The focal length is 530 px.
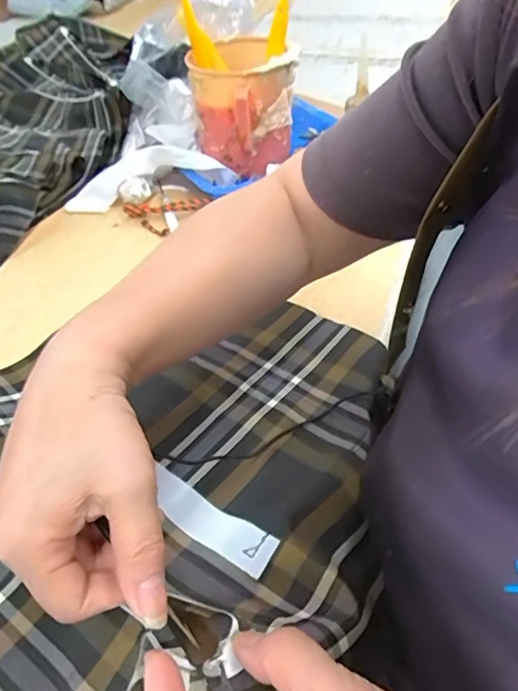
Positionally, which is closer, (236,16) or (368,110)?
(368,110)

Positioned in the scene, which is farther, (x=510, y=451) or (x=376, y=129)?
(x=376, y=129)

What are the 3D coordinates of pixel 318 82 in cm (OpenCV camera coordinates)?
(9.8, -43.1, 86.3)

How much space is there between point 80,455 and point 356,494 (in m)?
0.180

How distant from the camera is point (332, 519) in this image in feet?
1.028

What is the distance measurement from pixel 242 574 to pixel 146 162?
467 mm

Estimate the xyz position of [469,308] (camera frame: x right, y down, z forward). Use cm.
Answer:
(9.9, -1.7, 24.6)

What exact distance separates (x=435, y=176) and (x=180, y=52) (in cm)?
56.0

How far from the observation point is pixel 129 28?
1.265 metres

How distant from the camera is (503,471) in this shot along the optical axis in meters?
0.201

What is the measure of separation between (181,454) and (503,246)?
239 mm

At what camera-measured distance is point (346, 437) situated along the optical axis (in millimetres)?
356

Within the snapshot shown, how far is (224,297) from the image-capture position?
0.971ft

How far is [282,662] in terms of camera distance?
0.200 metres

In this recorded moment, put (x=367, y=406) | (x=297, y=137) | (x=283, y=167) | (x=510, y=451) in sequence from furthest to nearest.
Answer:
(x=297, y=137)
(x=367, y=406)
(x=283, y=167)
(x=510, y=451)

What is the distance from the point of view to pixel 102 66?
84.1 centimetres

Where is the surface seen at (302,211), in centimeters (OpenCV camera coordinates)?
(2.8, -8.4, 33.1)

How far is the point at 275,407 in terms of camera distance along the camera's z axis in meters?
0.382

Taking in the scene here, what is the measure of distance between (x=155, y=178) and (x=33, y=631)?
19.80 inches

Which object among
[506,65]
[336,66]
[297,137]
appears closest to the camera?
[506,65]

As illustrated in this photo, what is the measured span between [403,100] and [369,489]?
0.203 meters

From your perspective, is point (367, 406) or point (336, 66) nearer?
point (367, 406)

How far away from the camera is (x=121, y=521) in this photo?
216 millimetres
